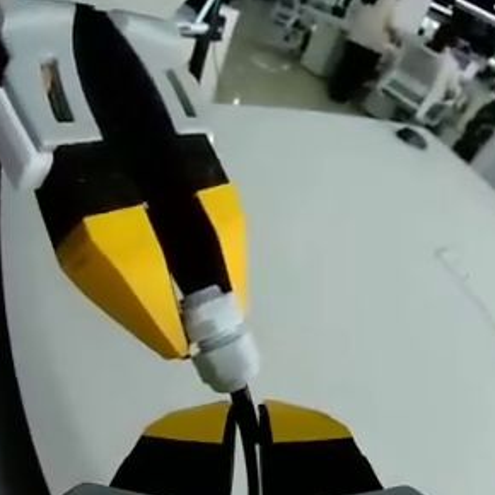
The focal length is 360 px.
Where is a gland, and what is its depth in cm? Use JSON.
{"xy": [222, 331], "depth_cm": 10.3}
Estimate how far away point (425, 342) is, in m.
0.37
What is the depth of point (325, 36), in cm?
362.2
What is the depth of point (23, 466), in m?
0.18
